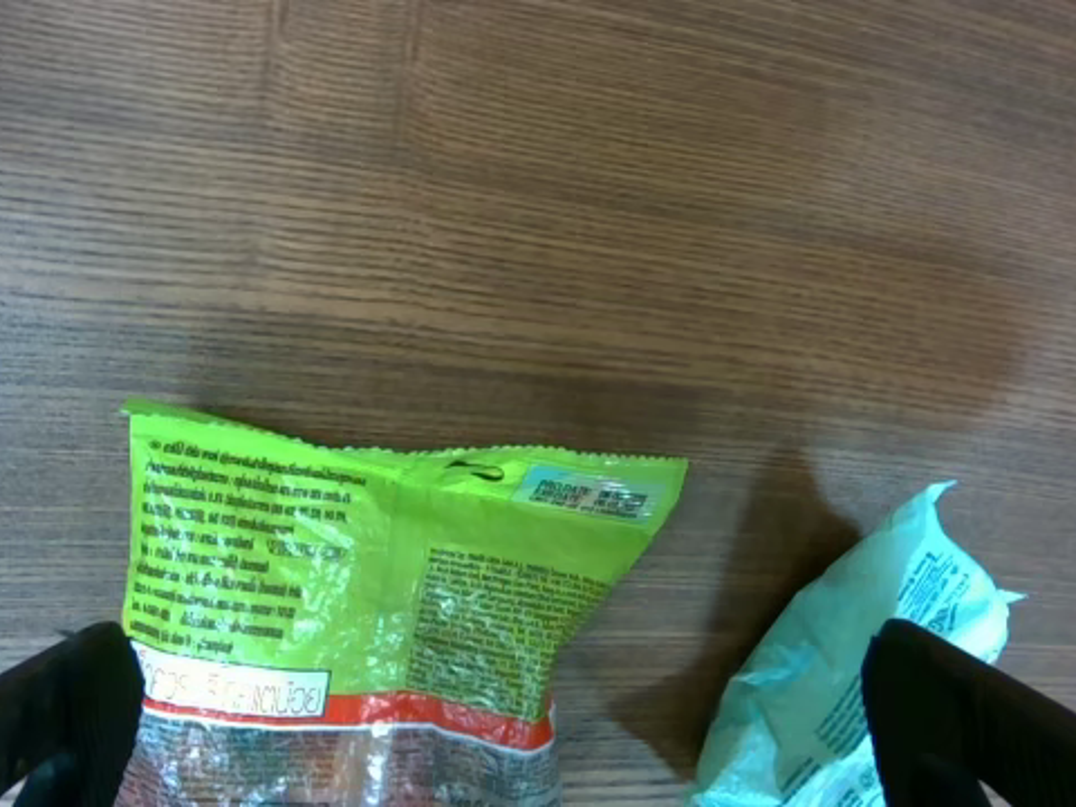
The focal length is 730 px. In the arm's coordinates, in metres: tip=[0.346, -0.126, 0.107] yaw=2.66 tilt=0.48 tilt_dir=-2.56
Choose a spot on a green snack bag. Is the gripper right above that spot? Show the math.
Green snack bag: at (366, 583)
Spot straight below the gripper: (413, 524)
Offset right in the image ≈ -0.011 m
Offset up in the image ≈ -0.014 m
Image right, in the arm's axes = (cos(yaw), sin(yaw)) = (cos(2.66), sin(2.66)) = (-0.886, 0.463)
Image up, in the arm's axes = (-sin(yaw), cos(yaw)) = (-0.463, -0.886)
Move = offset right × image right + offset up × image up = -0.011 × (-0.886, 0.463) + (-0.014) × (-0.463, -0.886) = (0.016, 0.007) m
Goal = tip + move = (0.346, -0.126) + (0.016, 0.007) = (0.362, -0.119) m
Length of the move = √(0.016² + 0.007²) = 0.017 m
Lined up (within 0.02 m)? 0.017 < 0.02, so yes
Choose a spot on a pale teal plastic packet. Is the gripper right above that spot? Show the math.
Pale teal plastic packet: at (785, 747)
Spot straight below the gripper: (413, 524)
Offset right in the image ≈ 0.111 m
Offset up in the image ≈ -0.072 m
Image right, in the arm's axes = (cos(yaw), sin(yaw)) = (cos(2.66), sin(2.66)) = (-0.886, 0.463)
Image up, in the arm's axes = (-sin(yaw), cos(yaw)) = (-0.463, -0.886)
Move = offset right × image right + offset up × image up = 0.111 × (-0.886, 0.463) + (-0.072) × (-0.463, -0.886) = (-0.065, 0.115) m
Goal = tip + move = (0.346, -0.126) + (-0.065, 0.115) = (0.281, -0.011) m
Length of the move = √((-0.065)² + 0.115²) = 0.132 m
Lined up (within 0.02 m)? 0.132 ≥ 0.02, so no
